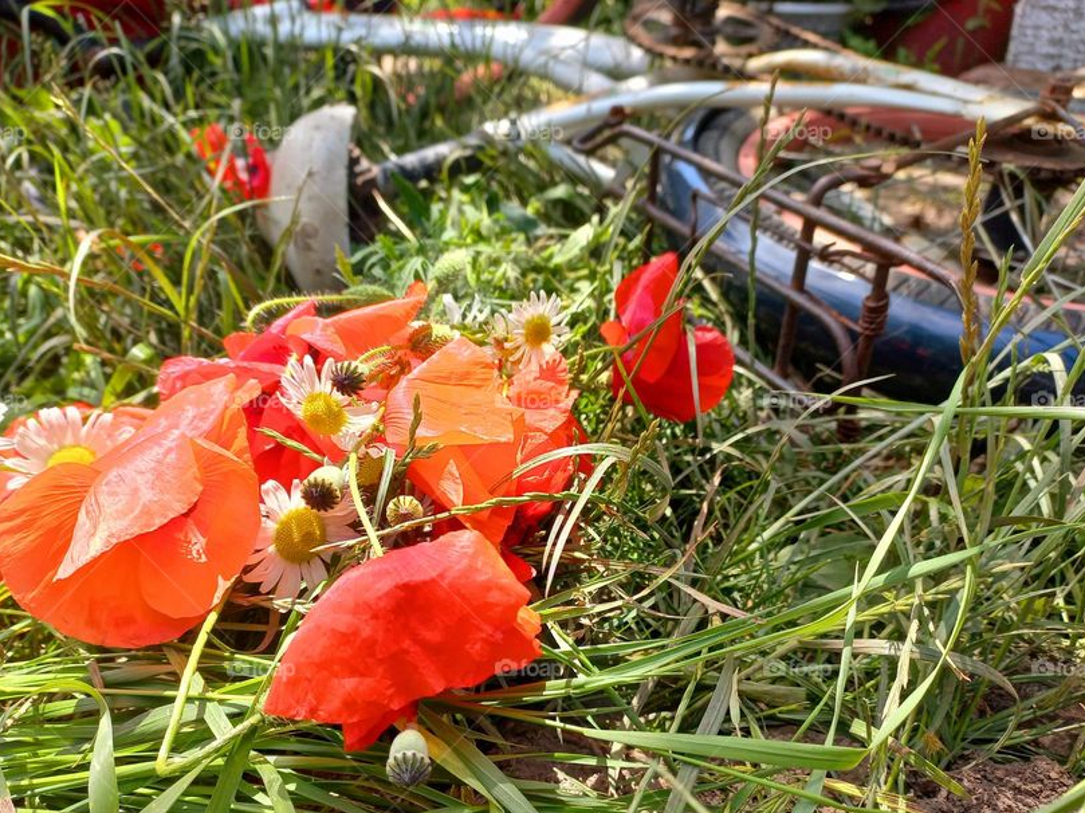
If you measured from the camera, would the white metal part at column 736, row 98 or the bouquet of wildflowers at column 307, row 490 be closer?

That's the bouquet of wildflowers.

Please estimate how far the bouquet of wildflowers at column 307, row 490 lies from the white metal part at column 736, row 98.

That's roughly 394 mm.

